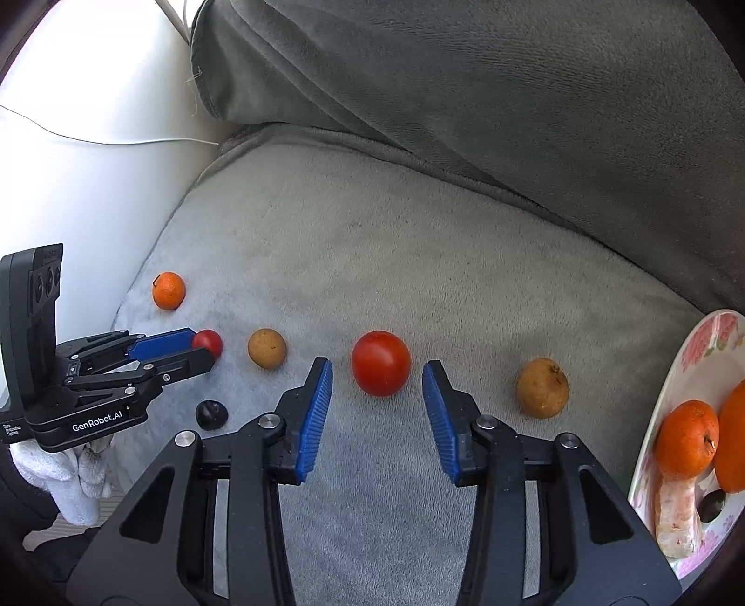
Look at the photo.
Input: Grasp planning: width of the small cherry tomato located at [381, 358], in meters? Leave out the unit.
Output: 0.03
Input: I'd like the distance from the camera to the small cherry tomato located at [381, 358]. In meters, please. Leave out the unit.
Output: 0.13
